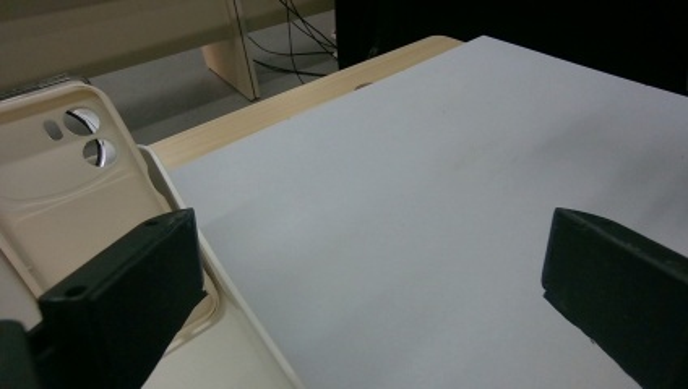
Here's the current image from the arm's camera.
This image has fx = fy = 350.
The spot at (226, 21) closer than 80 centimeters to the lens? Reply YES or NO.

NO

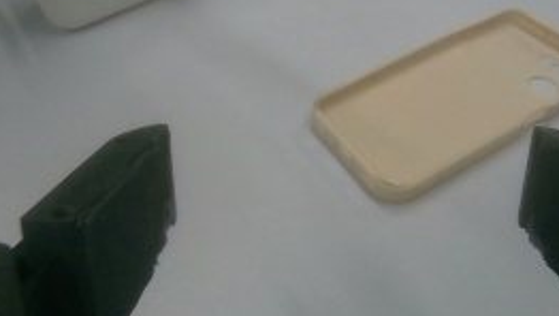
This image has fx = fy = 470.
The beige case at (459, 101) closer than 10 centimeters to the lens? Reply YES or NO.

NO

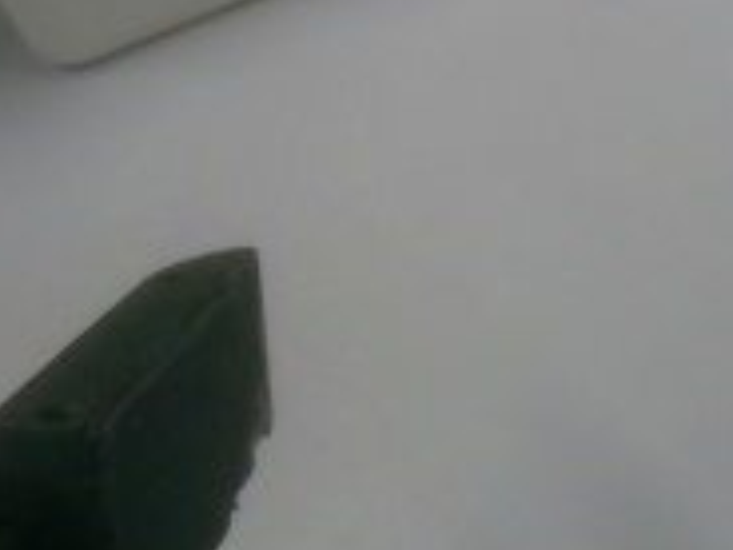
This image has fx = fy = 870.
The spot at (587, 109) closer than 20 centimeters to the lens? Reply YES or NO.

NO

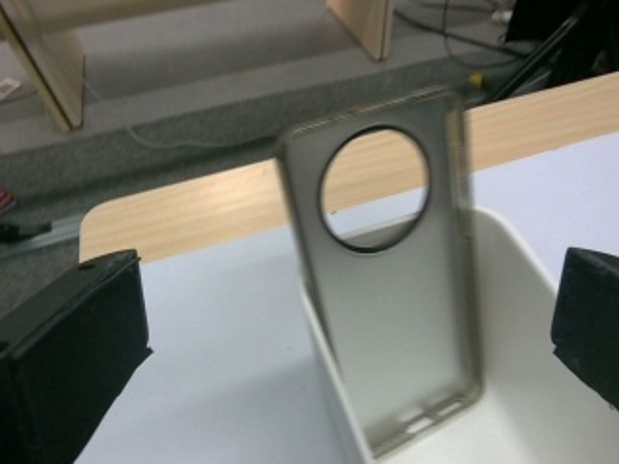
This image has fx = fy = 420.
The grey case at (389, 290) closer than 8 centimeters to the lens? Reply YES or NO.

NO

